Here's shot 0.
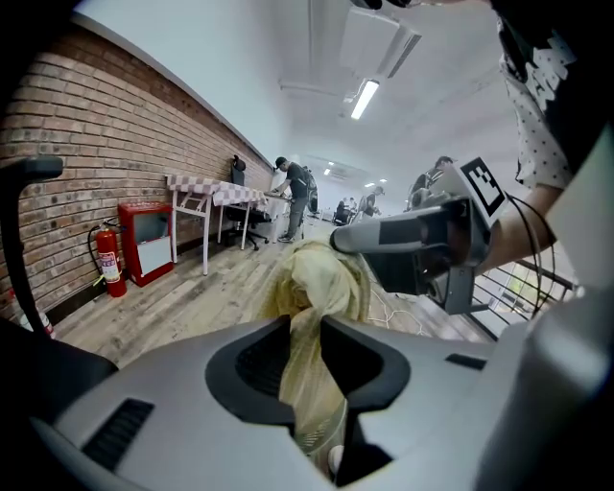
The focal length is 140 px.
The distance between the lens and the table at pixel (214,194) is 82 cm.
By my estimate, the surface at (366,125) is 306 cm from the camera.
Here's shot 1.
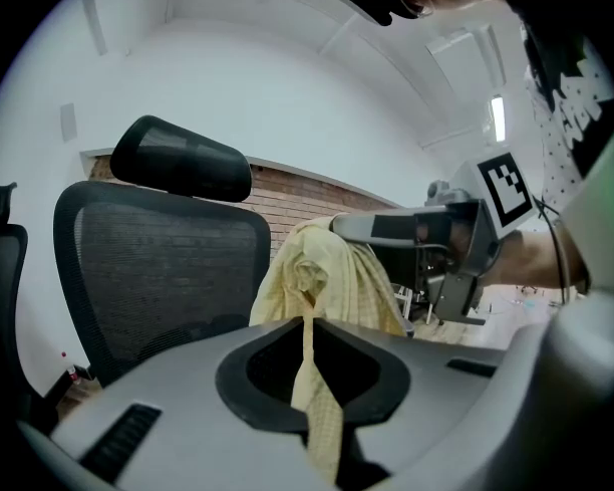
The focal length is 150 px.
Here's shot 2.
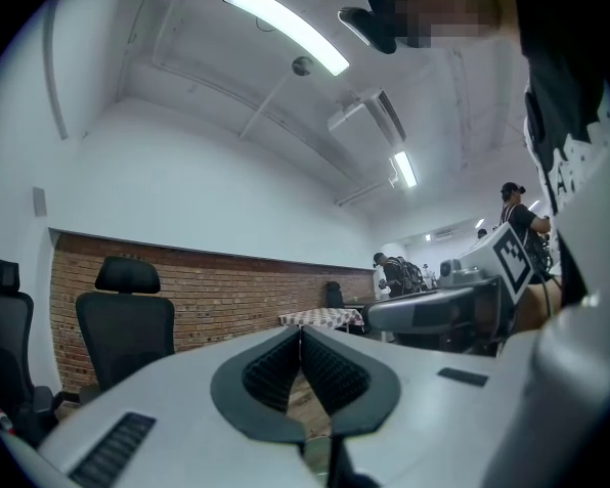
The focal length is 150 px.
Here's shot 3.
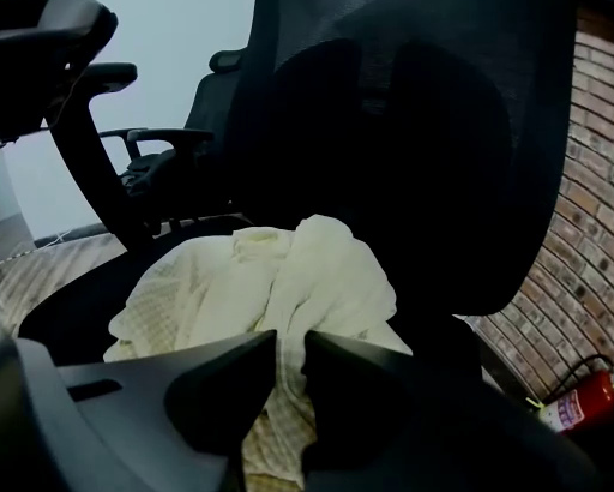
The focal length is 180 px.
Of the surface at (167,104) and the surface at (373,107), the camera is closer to the surface at (373,107).
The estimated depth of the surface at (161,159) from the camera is 40 cm.
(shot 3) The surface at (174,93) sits 69 cm from the camera.
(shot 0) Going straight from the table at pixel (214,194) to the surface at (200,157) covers 83 cm.
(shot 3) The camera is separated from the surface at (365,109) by 17 cm.
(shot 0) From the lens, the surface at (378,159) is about 358 cm away.
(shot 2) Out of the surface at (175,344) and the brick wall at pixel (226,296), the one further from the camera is the brick wall at pixel (226,296).
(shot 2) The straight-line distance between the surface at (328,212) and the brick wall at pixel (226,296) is 230 cm.
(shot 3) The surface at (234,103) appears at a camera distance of 25 cm.
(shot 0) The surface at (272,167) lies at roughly 333 cm from the camera.
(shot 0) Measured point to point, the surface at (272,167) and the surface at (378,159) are 299 cm apart.
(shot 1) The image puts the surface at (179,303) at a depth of 24 cm.
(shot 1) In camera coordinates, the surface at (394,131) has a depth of 166 cm.
